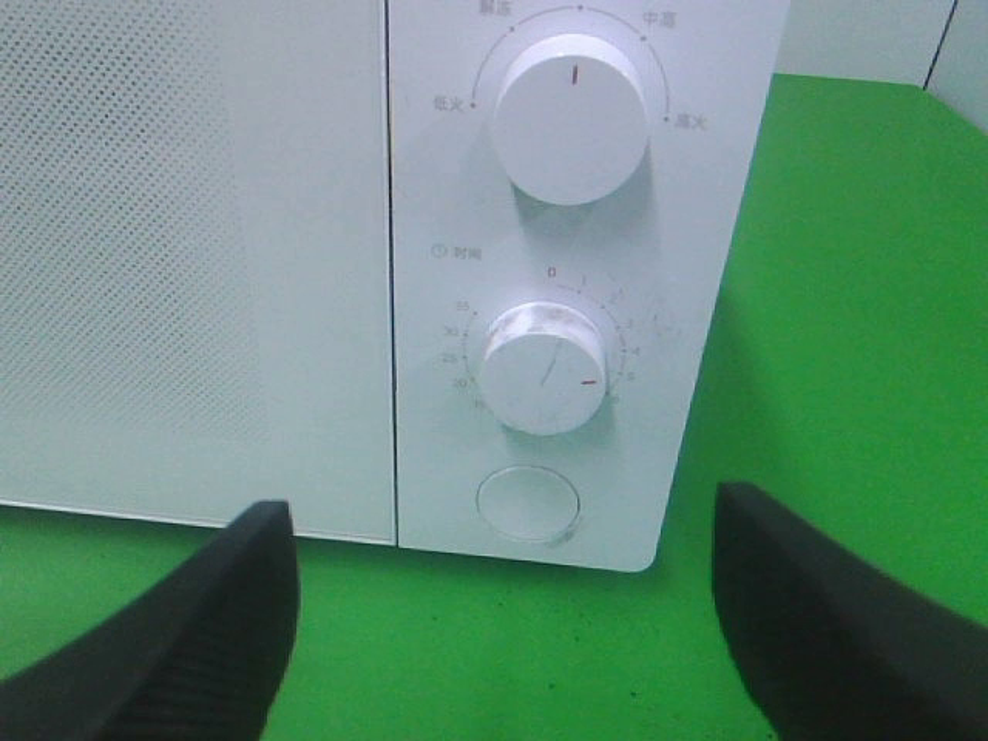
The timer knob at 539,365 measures 0.035 m across.
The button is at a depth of 0.267 m.
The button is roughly 0.035 m across.
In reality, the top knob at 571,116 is 0.035 m wide.
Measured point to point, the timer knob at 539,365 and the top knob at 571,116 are 0.070 m apart.
